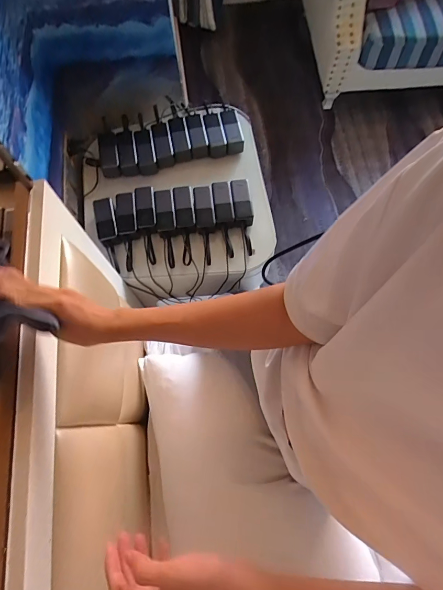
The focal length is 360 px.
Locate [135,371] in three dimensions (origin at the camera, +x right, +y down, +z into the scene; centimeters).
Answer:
(-20.8, 18.4, 87.1)

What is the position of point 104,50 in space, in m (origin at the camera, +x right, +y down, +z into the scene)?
(-0.327, -0.683, 1.008)

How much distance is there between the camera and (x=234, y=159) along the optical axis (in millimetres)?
1091

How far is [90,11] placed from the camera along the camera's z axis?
2.961 feet

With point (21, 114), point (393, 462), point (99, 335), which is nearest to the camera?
point (393, 462)

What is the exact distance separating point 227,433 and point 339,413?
39.7 centimetres

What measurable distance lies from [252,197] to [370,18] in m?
0.886

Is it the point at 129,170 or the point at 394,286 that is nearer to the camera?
the point at 394,286

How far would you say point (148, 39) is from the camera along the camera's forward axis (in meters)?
0.987

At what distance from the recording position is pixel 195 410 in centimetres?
71.2

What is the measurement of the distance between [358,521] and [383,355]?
199 mm

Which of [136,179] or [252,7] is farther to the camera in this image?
[252,7]

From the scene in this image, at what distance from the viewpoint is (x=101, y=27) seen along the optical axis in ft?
3.057

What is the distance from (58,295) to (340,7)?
1.510m

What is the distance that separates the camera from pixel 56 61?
1016mm

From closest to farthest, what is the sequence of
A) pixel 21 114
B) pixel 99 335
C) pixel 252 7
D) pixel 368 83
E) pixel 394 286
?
1. pixel 394 286
2. pixel 99 335
3. pixel 21 114
4. pixel 368 83
5. pixel 252 7

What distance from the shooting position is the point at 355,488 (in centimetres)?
34.6

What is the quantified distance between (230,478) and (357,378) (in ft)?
1.544

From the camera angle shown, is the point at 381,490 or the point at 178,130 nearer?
the point at 381,490

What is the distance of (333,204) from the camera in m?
1.578

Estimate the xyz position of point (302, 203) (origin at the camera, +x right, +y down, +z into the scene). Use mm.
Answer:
(353, -398, 1561)

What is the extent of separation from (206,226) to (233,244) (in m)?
0.085

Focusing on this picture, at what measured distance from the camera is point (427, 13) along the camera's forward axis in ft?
4.357
